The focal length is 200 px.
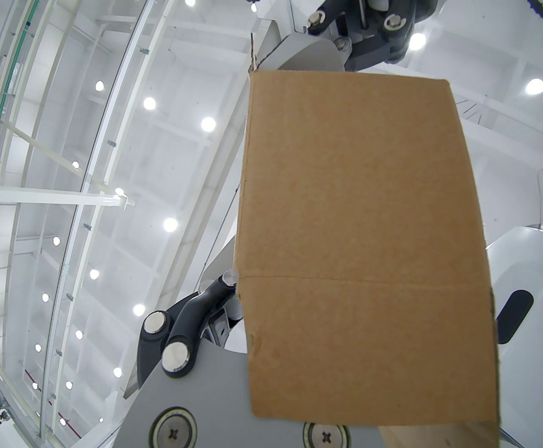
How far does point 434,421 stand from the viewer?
0.047 meters
